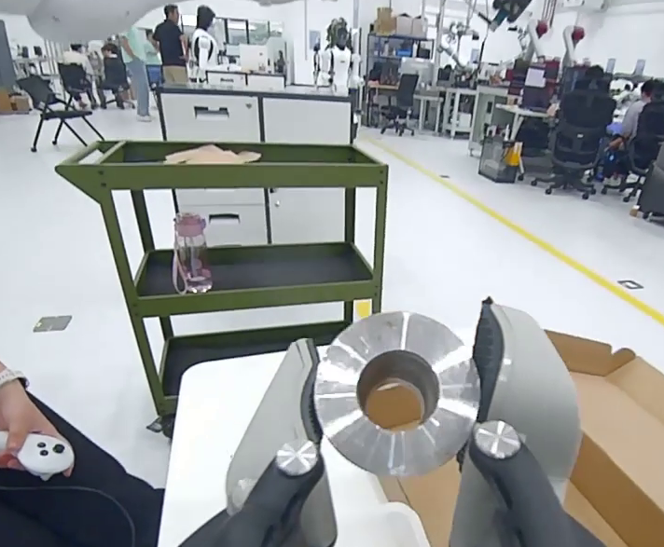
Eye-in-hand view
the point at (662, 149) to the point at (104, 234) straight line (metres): 4.14
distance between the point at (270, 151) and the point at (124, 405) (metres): 1.00
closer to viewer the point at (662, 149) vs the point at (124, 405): point at (124, 405)
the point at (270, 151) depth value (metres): 1.44
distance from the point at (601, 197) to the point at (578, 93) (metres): 0.98
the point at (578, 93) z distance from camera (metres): 4.00
